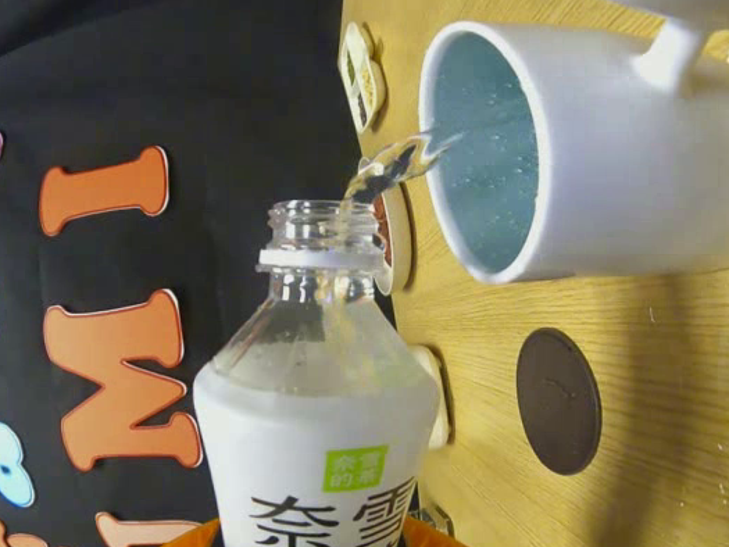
Operator: whats closer to the camera the spot at pixel (246, 3) or the spot at pixel (121, 363)
Reply in plain English.
Robot: the spot at pixel (121, 363)
Operator: whats closer to the camera the spot at pixel (190, 115) or the spot at pixel (490, 236)
Reply in plain English.
Robot: the spot at pixel (490, 236)
Operator: whats closer to the camera the spot at pixel (164, 210) or the spot at pixel (246, 360)
Reply in plain English.
Robot: the spot at pixel (246, 360)
Operator: camera to the spot at pixel (32, 275) distance pls
Reply in plain English.
Robot: 0.743 m, roughly.
